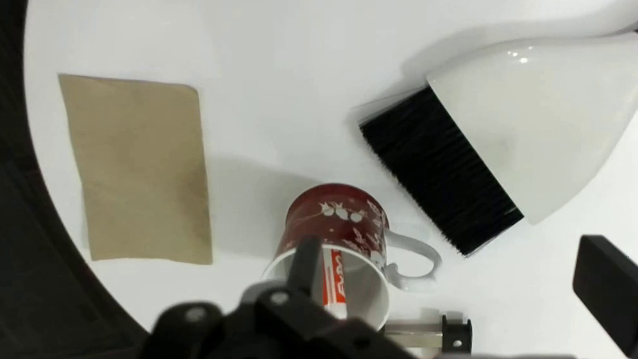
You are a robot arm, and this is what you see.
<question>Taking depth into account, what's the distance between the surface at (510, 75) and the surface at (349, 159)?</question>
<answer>13.6 centimeters</answer>
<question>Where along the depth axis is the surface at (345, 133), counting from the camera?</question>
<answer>37.1 centimeters</answer>
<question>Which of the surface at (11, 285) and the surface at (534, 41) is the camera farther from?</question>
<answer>The surface at (11, 285)</answer>
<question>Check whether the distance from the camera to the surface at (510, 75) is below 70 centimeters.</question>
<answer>Yes</answer>
